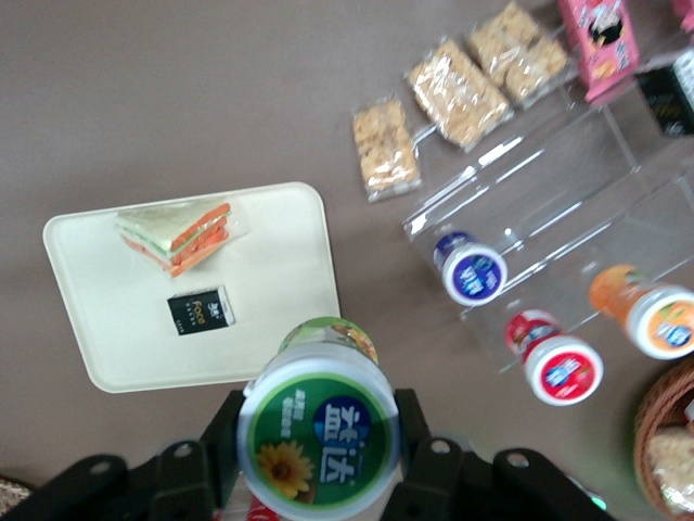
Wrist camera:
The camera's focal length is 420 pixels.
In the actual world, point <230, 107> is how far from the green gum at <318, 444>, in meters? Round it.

Somewhere around 0.47 m.

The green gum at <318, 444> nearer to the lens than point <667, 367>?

Yep

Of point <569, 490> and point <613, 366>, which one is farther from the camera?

It's point <613, 366>.

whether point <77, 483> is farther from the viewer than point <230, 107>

Nope

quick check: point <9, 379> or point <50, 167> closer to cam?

Going with point <50, 167>.

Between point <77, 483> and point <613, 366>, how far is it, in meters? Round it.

Roughly 0.65 m in a straight line.

